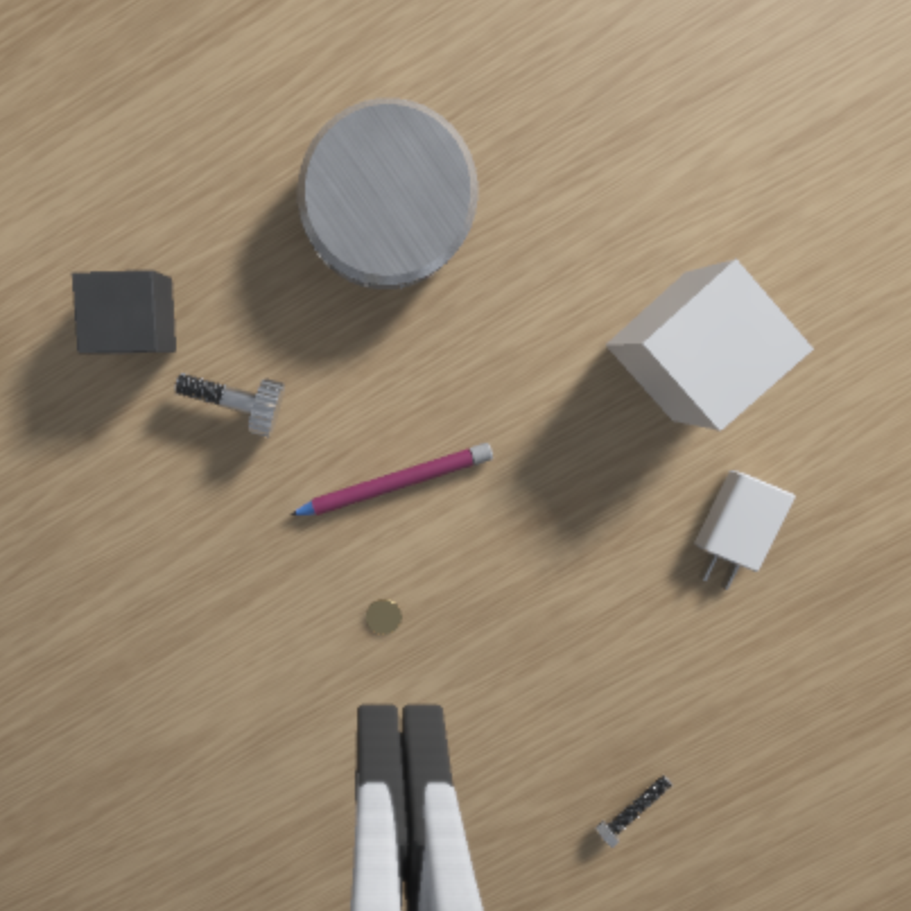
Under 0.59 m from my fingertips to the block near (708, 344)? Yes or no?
yes
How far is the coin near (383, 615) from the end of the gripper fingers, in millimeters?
285 mm
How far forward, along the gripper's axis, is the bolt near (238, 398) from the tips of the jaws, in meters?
0.254 m
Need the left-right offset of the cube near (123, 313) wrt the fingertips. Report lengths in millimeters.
114 mm left
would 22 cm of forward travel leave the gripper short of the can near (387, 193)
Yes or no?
yes
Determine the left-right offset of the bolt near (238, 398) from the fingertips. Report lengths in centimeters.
6.4 cm left
